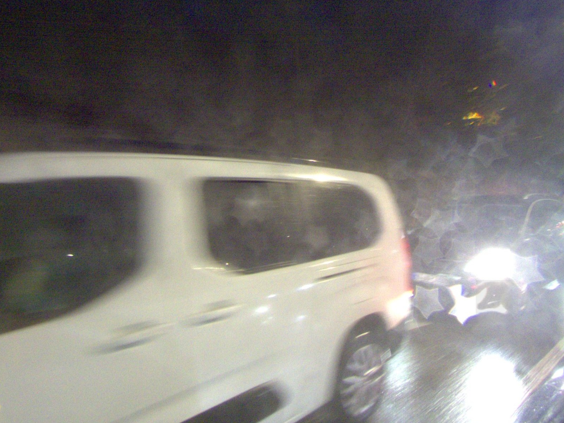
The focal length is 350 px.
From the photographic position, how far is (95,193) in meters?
1.42

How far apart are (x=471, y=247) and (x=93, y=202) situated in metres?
5.03

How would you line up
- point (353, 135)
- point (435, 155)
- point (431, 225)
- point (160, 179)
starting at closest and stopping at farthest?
1. point (160, 179)
2. point (431, 225)
3. point (353, 135)
4. point (435, 155)

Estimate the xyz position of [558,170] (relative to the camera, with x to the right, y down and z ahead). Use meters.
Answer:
(24.91, -3.56, 32.52)

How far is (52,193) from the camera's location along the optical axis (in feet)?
4.30

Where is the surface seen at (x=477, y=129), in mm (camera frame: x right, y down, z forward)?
(12282, -4963, 22515)

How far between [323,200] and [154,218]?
1.15m

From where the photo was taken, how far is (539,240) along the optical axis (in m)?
5.34

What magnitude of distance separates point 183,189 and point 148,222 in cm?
20

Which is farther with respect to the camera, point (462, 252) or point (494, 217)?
point (494, 217)

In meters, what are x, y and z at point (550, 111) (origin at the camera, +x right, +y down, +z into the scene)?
(20.38, -7.33, 27.33)

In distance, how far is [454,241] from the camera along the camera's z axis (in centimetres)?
511

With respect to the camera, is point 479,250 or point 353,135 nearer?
point 479,250

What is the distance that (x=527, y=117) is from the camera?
942 inches

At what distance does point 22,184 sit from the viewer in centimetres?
127

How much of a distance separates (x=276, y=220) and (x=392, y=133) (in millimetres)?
20955

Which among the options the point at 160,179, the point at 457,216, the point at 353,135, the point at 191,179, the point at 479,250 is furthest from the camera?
the point at 353,135

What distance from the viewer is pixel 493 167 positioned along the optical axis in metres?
24.2

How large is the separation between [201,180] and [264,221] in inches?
21.9

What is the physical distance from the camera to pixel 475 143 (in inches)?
1026

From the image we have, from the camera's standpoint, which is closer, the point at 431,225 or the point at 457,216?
the point at 431,225

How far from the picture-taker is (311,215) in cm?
221

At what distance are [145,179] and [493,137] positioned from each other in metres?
28.8
